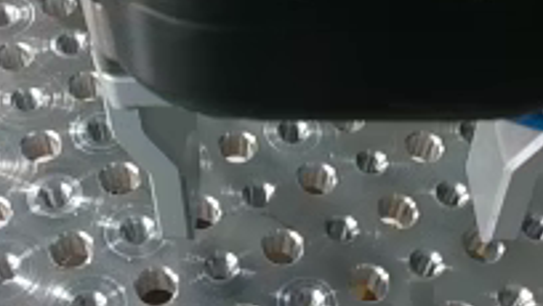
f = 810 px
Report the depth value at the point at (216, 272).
The distance from the camera to the point at (216, 272) is 171 millimeters.

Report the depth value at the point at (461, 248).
The distance from the camera to the point at (461, 248) is 177 millimeters.

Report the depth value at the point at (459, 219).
The distance from the camera to the point at (459, 219) is 182 millimeters.

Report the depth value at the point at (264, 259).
The distance from the camera to the point at (264, 259) is 173 millimeters.

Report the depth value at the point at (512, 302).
The distance from the camera to the point at (512, 302) is 174 millimeters.

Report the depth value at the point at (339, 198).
The distance from the camera to the point at (339, 198) is 183 millimeters.

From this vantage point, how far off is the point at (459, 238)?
The point at (459, 238) sits 179 millimeters from the camera.

